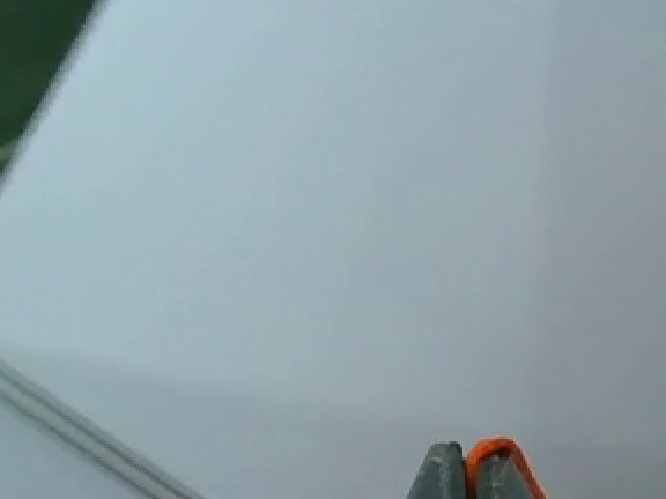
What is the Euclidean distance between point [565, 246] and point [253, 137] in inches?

about 12.5 inches

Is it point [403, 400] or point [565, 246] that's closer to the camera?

point [565, 246]

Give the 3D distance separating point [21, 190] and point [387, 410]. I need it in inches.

about 17.4 inches

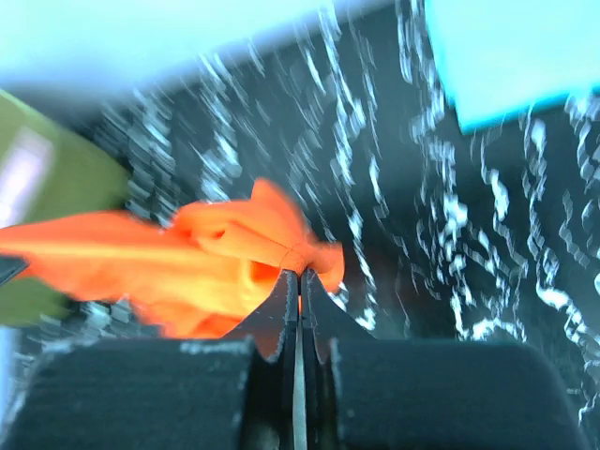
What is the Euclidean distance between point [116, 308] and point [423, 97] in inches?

about 23.6 inches

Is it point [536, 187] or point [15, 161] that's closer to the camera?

point [536, 187]

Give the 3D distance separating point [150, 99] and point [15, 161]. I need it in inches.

about 10.6 inches

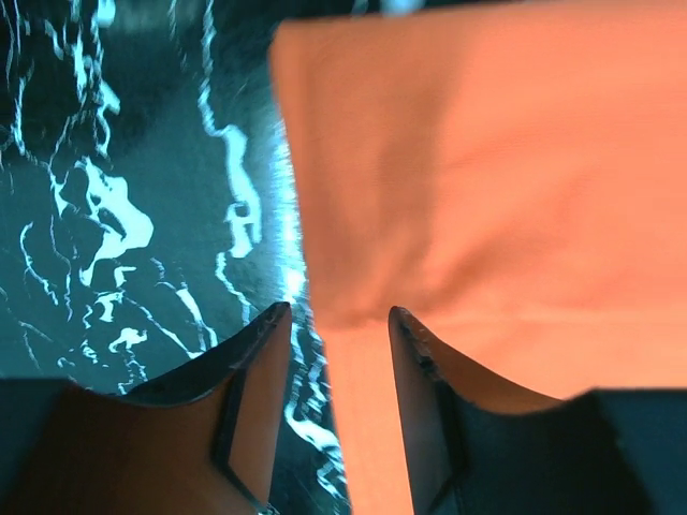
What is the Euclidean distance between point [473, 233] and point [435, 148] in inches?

about 1.4 inches

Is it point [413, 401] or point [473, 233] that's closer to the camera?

point [413, 401]

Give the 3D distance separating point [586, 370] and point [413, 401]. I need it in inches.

about 4.4 inches

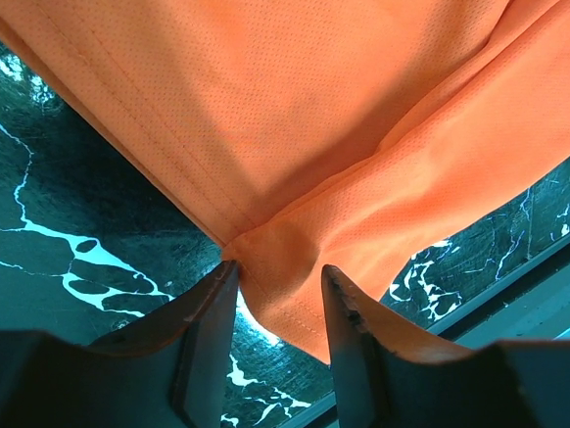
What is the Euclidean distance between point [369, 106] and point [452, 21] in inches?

about 1.6 inches

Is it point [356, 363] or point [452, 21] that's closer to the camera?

point [356, 363]

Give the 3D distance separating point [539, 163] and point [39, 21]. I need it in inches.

about 8.3 inches

